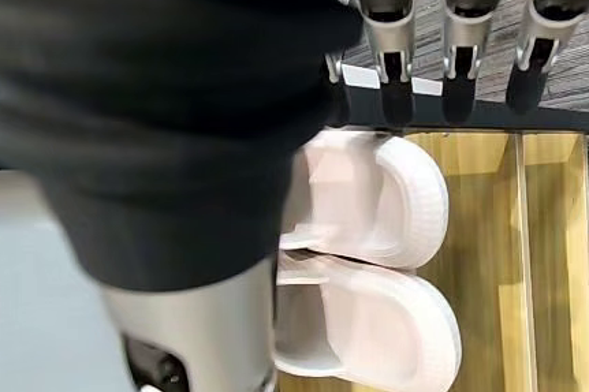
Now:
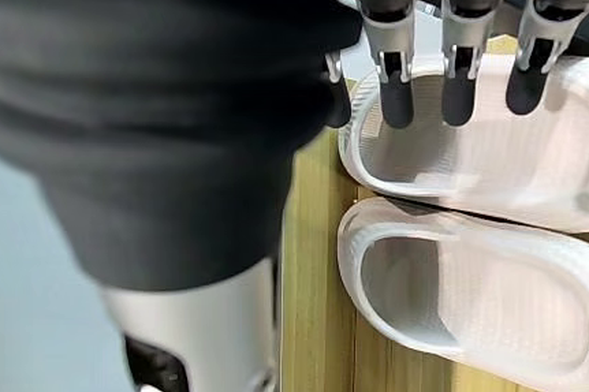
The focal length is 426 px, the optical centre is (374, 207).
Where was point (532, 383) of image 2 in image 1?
[393, 389]
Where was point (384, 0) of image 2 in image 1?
on the gripper
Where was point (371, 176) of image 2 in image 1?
hidden
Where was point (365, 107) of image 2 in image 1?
hidden
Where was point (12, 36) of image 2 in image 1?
on the gripper
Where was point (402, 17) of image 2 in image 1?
on the gripper
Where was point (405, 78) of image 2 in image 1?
hidden
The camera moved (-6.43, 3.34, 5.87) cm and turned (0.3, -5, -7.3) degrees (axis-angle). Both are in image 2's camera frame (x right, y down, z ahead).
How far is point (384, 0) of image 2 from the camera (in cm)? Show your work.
Match in image 1: it moves with the camera, so can't triangulate
Depth by eye ≈ 10.0 cm
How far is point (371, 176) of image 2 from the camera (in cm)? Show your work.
Match in image 1: hidden, so can't triangulate
Depth by eye ≈ 26.0 cm
